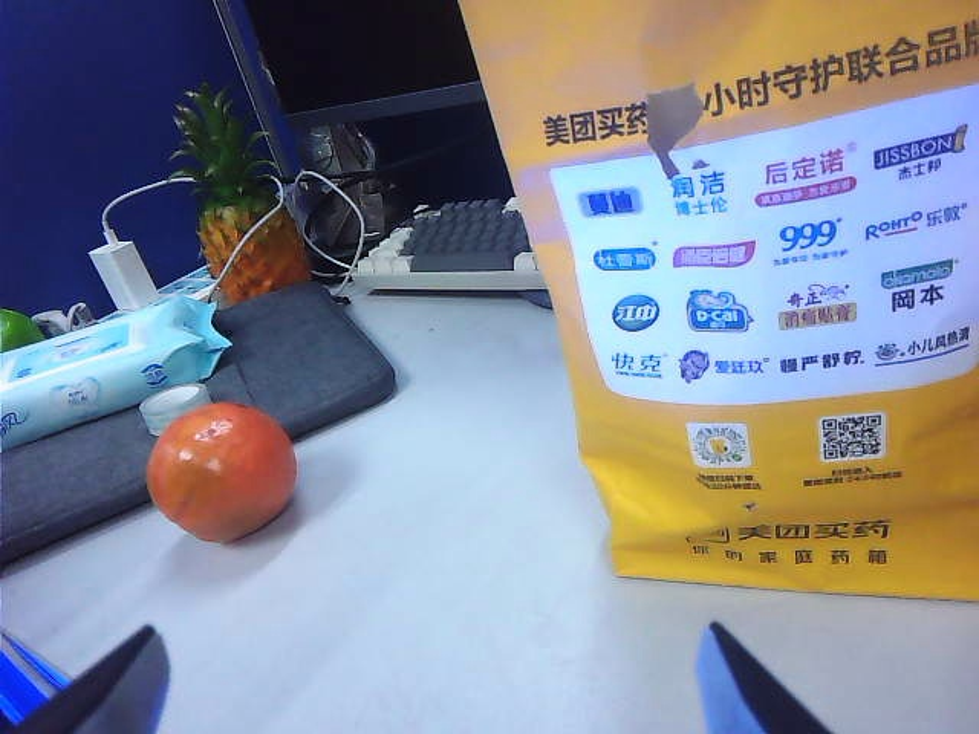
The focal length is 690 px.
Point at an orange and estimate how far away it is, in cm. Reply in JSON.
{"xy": [222, 473], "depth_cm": 37.5}
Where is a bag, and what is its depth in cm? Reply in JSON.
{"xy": [765, 306], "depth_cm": 21.1}
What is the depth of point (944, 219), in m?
0.189
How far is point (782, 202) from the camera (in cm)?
19.3
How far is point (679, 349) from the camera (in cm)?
23.1
